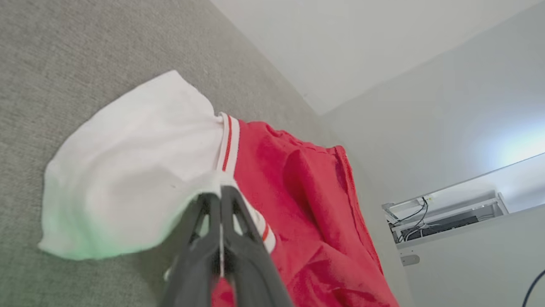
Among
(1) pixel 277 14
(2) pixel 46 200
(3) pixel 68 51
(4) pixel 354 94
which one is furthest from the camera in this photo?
(4) pixel 354 94

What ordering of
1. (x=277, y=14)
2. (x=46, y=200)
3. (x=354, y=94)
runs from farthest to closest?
(x=354, y=94) → (x=277, y=14) → (x=46, y=200)

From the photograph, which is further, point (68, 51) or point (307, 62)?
point (307, 62)

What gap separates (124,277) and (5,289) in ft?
0.150

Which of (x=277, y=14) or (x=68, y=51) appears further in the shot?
(x=277, y=14)

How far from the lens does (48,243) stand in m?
0.108

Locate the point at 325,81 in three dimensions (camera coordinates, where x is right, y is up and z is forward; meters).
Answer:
(0.121, 0.171, 0.760)

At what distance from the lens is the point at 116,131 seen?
14.1 centimetres

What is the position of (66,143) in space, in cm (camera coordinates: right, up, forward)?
(-9.1, 0.4, 12.5)

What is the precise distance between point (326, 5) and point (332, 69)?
0.166 metres

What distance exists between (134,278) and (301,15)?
56.7cm

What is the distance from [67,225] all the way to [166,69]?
0.128m

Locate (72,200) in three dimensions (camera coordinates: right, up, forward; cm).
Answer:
(-8.0, -1.9, 11.3)

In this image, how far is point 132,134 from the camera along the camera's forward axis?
147 millimetres

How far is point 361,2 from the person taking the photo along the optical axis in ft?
1.961

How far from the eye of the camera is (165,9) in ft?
0.774

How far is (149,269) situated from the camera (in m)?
0.141

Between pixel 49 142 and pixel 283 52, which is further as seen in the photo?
pixel 283 52

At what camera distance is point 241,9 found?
1.819ft

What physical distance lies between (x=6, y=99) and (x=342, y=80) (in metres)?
0.726

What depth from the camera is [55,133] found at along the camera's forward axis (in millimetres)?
124

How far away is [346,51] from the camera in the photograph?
2.272 ft

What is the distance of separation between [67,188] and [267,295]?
0.095m
